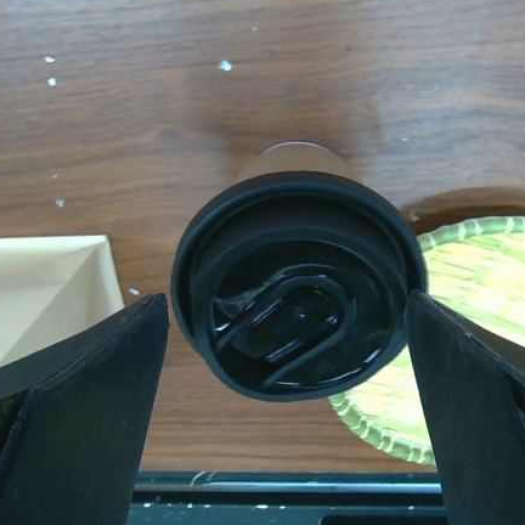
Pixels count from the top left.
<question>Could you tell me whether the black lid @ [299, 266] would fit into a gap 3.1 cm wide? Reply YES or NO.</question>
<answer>NO.</answer>
